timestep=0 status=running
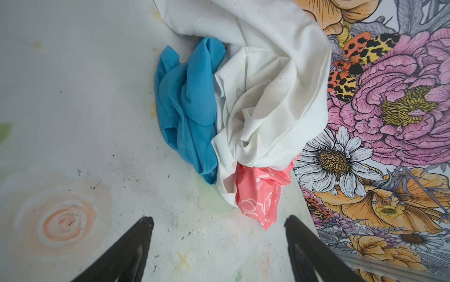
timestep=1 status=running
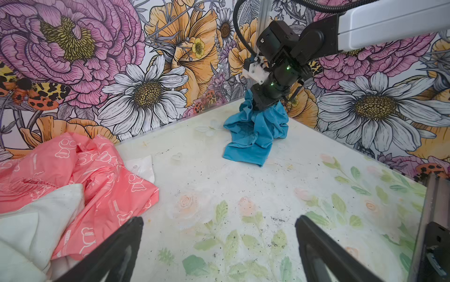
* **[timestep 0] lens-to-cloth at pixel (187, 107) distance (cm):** 19
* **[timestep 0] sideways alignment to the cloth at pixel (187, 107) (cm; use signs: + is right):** -4
